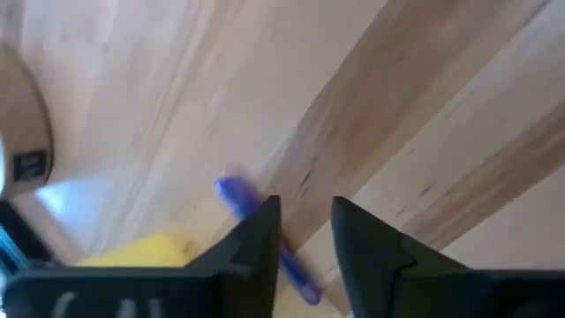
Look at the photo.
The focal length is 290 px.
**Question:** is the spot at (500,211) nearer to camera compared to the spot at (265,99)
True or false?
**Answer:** true

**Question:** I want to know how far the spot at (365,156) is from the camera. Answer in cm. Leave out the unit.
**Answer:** 13.0

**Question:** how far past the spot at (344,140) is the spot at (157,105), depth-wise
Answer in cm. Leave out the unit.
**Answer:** 4.5

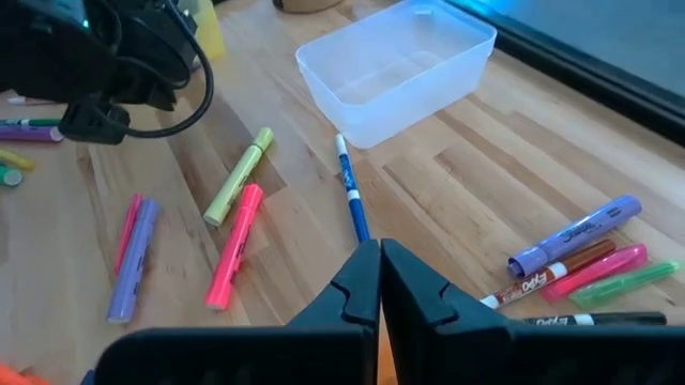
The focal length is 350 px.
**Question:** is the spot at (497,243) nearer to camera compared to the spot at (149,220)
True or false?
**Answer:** true

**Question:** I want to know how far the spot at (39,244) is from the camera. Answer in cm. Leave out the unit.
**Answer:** 34.8

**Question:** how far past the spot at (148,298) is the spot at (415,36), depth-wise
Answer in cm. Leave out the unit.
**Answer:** 14.0

